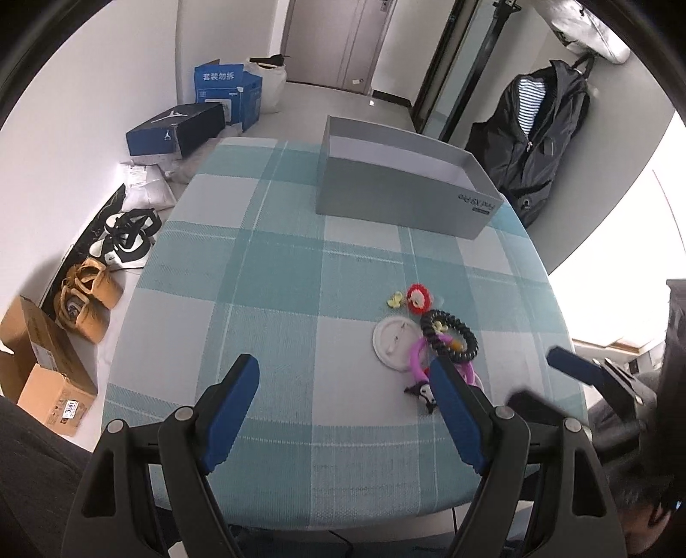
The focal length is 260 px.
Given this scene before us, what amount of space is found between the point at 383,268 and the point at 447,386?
0.461ft

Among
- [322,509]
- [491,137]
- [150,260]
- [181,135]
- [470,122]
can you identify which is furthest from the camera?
[470,122]

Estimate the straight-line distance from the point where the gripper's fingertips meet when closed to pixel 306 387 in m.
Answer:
0.04

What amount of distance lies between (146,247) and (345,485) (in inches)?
29.54

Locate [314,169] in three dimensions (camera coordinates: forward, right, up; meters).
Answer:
(0.273, -0.032, 0.138)

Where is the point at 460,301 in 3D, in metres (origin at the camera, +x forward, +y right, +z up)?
(0.220, 0.105, -0.007)

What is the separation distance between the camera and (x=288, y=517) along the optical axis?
0.11 m

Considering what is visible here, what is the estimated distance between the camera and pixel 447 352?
0.556ft

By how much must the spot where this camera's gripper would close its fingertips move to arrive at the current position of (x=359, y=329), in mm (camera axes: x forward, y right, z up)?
(55, 12, 9)

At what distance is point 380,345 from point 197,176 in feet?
0.81

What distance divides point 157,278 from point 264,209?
0.369 ft

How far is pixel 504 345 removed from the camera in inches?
8.04

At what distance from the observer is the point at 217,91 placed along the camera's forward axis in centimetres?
86.3

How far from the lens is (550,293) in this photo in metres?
0.26

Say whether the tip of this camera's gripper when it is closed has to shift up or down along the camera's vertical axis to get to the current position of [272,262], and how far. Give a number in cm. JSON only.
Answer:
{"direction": "up", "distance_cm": 5.9}

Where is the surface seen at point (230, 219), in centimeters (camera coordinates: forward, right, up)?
(21.1, -9.9, 6.4)

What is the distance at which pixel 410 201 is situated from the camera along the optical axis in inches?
8.80

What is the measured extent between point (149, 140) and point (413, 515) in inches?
42.29

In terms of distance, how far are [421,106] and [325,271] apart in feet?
7.00

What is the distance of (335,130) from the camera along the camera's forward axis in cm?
24.7

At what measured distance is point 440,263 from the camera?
0.781 ft

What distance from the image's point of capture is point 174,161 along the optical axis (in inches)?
27.18

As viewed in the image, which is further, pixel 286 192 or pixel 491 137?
pixel 491 137

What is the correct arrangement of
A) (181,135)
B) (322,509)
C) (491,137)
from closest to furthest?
1. (322,509)
2. (491,137)
3. (181,135)

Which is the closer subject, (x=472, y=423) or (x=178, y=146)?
(x=472, y=423)

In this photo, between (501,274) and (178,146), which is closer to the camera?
(501,274)

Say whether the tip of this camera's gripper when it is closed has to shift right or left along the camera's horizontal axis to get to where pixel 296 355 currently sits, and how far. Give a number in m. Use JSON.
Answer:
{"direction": "left", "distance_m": 0.029}
